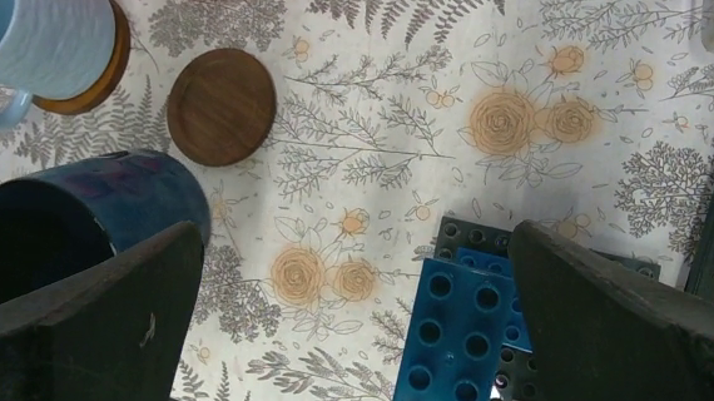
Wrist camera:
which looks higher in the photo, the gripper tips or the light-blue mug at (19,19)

The light-blue mug at (19,19)

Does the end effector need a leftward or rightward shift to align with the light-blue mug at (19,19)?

Left

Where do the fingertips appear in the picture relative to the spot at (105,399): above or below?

Above

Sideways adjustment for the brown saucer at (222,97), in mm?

Left 101 mm

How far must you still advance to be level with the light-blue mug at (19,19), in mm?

About 219 mm

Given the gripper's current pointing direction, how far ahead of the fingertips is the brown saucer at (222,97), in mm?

About 217 mm

